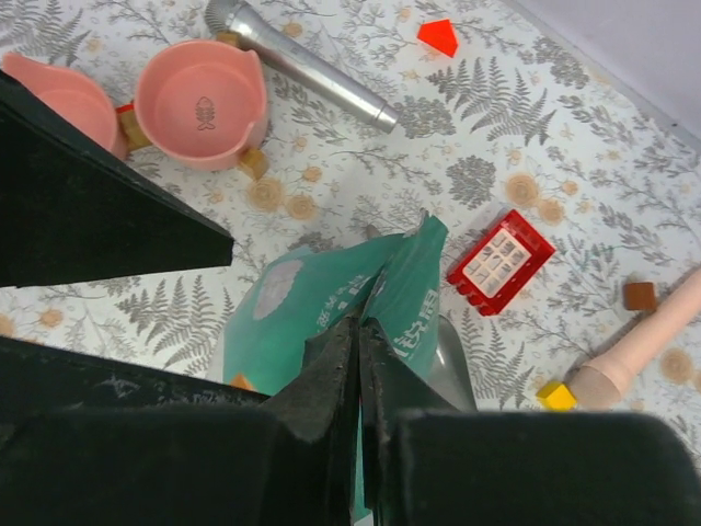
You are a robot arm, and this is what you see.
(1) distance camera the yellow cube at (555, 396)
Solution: 483 mm
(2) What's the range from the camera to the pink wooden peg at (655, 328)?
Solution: 494 mm
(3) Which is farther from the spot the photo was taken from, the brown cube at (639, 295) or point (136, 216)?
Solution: The brown cube at (639, 295)
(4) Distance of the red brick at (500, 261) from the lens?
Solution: 521 mm
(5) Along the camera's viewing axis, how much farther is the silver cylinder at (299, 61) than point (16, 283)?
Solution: 361 mm
